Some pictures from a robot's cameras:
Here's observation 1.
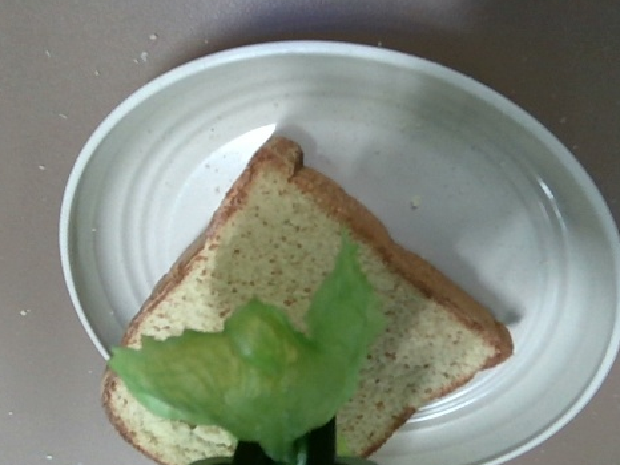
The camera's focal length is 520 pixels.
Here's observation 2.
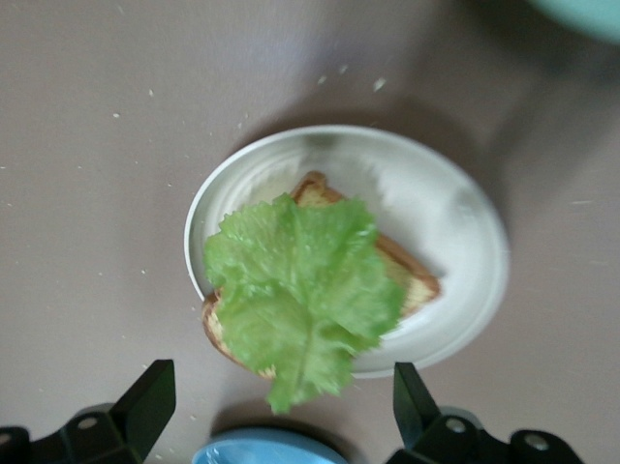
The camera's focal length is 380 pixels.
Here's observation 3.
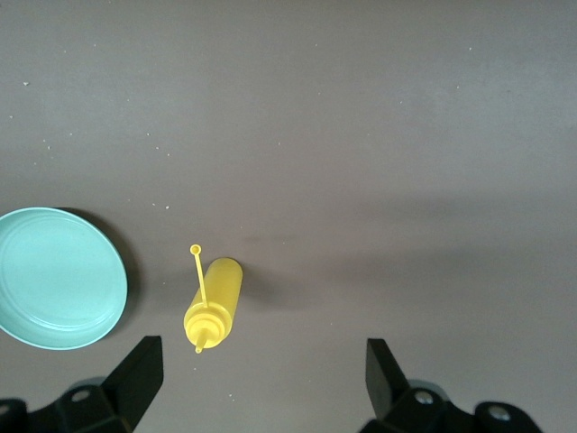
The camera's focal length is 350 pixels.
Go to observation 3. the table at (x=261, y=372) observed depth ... 513 millimeters
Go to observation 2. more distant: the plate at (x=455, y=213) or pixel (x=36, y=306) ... pixel (x=36, y=306)
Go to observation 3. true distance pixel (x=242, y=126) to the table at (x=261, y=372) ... 351 millimeters
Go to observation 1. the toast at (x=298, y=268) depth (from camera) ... 175 millimeters
